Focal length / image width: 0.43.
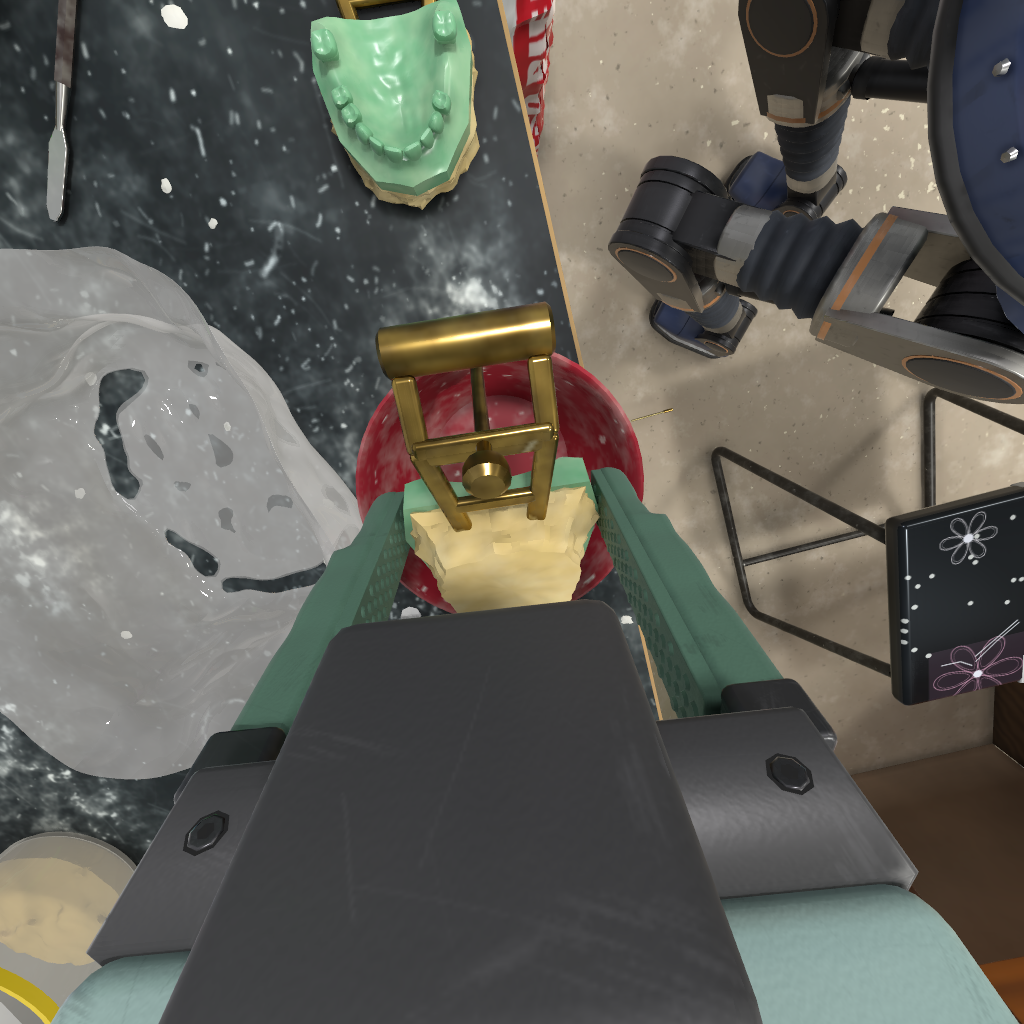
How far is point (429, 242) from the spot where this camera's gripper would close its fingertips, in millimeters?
146

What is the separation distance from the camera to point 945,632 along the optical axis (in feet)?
2.319

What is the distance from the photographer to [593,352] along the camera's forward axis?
39.54 inches

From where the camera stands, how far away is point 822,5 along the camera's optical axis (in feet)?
1.640

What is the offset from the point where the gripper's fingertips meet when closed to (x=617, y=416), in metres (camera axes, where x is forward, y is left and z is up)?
(0.018, -0.046, 0.034)

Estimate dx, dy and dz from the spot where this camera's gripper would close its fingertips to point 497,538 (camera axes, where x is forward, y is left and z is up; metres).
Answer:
(-0.030, 0.000, -0.012)

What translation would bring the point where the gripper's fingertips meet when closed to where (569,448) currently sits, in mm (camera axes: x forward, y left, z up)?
(84, -35, 30)

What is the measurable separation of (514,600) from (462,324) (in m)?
0.090

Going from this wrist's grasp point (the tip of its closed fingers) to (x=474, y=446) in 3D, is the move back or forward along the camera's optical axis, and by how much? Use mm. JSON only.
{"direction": "back", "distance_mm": 53}

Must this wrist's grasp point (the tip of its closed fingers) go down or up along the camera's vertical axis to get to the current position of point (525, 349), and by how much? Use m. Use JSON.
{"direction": "up", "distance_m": 0.034}

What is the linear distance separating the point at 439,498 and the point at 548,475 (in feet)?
0.101

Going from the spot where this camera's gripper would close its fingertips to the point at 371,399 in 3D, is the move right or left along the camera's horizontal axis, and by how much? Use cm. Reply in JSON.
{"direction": "left", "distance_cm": 7.1}

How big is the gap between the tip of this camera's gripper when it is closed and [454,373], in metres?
0.073

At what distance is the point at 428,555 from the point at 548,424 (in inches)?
2.39

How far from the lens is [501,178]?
0.221 metres

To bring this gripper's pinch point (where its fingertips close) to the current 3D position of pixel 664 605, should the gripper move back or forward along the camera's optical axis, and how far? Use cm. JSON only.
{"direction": "back", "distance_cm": 7.2}

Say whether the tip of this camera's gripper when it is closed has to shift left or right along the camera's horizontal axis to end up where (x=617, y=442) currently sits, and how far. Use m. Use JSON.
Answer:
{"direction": "right", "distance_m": 0.050}

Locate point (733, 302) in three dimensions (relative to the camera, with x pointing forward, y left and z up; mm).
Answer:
(764, -363, 344)

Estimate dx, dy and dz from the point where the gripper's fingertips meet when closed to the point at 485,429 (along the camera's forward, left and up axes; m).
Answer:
(-0.051, 0.003, 0.017)

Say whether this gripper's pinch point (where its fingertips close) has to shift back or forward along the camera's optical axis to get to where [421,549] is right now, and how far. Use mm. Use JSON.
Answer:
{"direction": "back", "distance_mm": 20}
